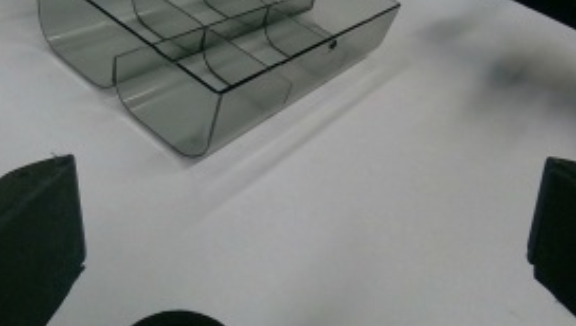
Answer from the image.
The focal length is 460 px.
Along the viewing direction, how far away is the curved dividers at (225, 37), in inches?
11
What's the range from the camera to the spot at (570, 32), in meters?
0.51
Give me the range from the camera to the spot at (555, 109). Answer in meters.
0.36
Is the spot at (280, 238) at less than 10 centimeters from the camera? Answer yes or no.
No
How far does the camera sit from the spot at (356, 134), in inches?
11
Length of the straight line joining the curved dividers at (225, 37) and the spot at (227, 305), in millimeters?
163
